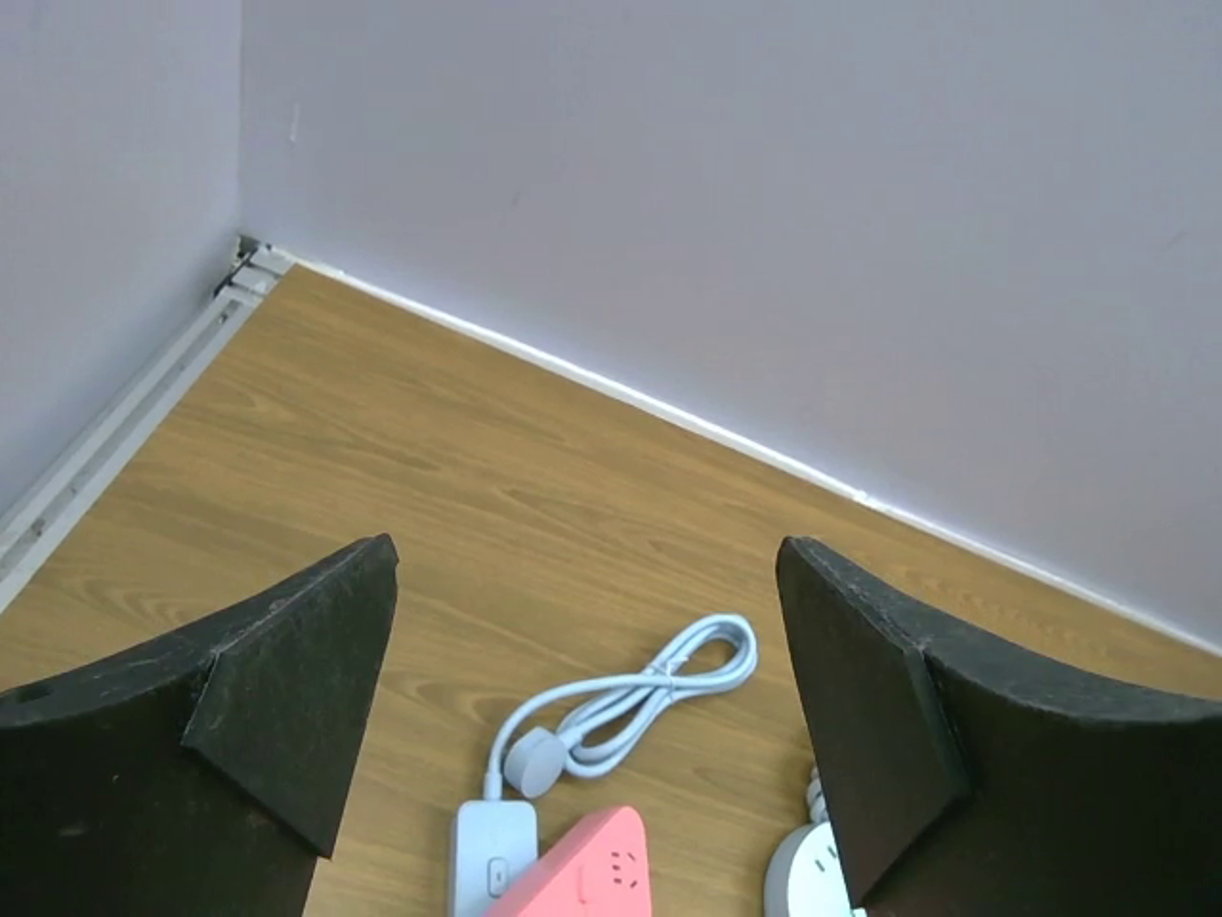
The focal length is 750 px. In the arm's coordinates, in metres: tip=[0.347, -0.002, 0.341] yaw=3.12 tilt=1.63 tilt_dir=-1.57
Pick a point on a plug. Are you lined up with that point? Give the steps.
Plug: pixel (537, 763)
Spot straight below the gripper: (358, 907)
Offset right in the image ≈ 0.078 m
Offset up in the image ≈ 0.072 m
Image right, in the arm's axes = (cos(yaw), sin(yaw)) = (cos(3.12), sin(3.12)) = (-1.000, 0.022)
Image up, in the arm's axes = (-sin(yaw), cos(yaw)) = (-0.022, -1.000)
Move = offset right × image right + offset up × image up = 0.078 × (-1.000, 0.022) + 0.072 × (-0.022, -1.000) = (-0.080, -0.070) m
Goal = tip + move = (0.347, -0.002) + (-0.080, -0.070) = (0.267, -0.072) m
Distance to move = √((-0.080)² + (-0.070)²) = 0.106 m
Lined up (within 0.02 m)? 0.106 ≥ 0.02, so no
